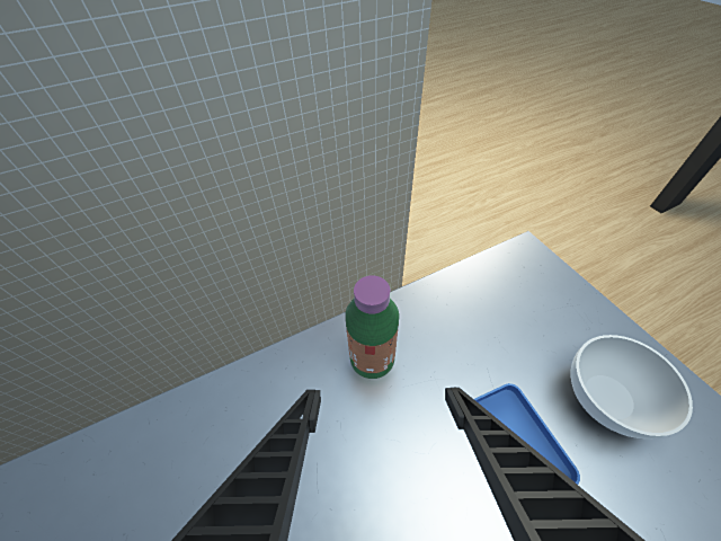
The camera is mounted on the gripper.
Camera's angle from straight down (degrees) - 39°
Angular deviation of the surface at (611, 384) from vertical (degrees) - 89°
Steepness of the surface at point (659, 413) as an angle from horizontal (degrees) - 53°
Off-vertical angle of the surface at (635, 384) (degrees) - 50°
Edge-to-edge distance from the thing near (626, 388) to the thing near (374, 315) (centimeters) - 17 cm
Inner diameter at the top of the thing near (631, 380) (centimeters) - 9 cm
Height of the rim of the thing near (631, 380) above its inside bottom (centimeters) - 4 cm
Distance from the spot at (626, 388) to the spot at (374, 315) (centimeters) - 28 cm
